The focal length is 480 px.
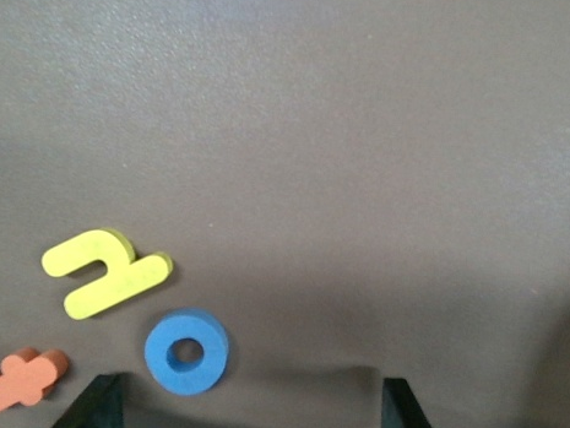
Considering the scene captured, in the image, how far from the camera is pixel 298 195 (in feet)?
0.489

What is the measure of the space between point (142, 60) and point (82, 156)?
0.114ft

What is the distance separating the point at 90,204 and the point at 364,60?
0.316 feet

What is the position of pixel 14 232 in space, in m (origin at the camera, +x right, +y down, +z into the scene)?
(-0.085, 0.006, 0.148)

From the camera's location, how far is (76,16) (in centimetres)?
14.5

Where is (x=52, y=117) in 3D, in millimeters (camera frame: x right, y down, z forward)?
(-72, -30, 146)

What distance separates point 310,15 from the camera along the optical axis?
0.479 ft

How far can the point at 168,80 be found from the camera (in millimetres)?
146

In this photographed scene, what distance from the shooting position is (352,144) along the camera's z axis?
0.487 feet

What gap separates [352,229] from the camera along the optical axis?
15.0 cm

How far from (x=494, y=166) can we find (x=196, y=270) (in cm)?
10.0

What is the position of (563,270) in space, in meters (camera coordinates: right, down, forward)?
(0.090, 0.018, 0.151)

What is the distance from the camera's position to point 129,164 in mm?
148

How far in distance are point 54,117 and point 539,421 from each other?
18.4 cm

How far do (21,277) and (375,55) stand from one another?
131 millimetres

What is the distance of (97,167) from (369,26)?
0.095 metres

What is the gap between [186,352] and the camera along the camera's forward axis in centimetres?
15.1

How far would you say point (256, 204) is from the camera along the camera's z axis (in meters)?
0.149
